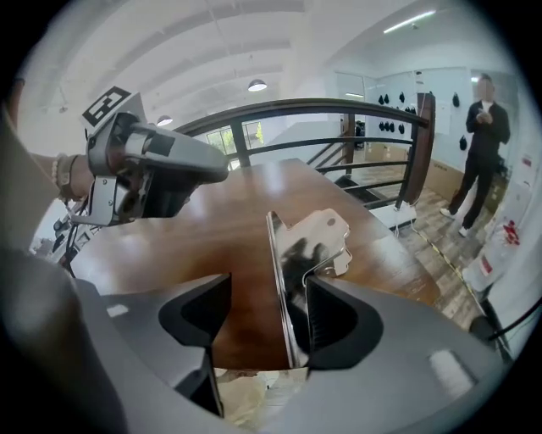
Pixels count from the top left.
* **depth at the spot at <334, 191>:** 0.23 m
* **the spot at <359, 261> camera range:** 0.11 m
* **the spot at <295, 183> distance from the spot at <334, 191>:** 0.09 m
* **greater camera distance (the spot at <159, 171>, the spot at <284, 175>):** the spot at <284, 175>
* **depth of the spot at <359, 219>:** 0.16 m
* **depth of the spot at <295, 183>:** 0.30 m
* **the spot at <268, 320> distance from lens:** 0.08 m
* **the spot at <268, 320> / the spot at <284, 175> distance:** 0.34 m
